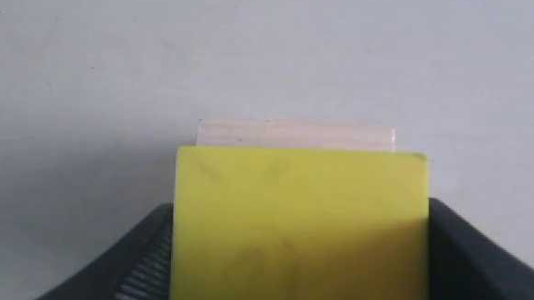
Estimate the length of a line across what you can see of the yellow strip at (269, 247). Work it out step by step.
Actual size ~ 5.4 cm
Endpoints: (174, 247), (425, 247)
Apparent size = 425 - 174 = 251 px
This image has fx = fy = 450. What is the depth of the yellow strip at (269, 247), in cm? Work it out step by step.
Depth = focal length * actual size / apparent size = 450 * 5.4 / 251 = 9.7 cm
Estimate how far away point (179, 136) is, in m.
0.27
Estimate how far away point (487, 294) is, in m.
0.07
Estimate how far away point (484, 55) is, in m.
0.27
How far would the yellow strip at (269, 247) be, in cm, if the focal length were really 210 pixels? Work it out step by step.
Depth = focal length * actual size / apparent size = 210 * 5.4 / 251 = 4.5 cm
